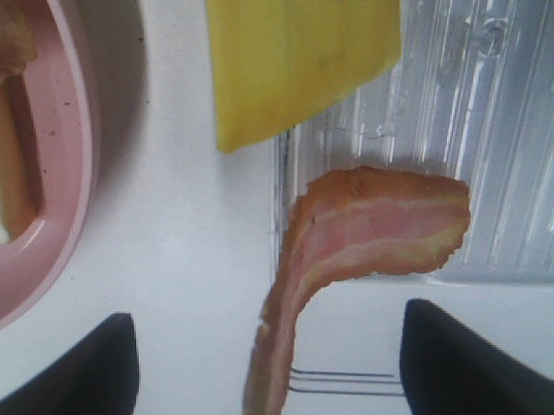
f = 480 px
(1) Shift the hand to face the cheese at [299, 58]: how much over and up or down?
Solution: right by 9 mm, up by 66 mm
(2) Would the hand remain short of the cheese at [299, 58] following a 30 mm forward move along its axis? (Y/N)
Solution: N
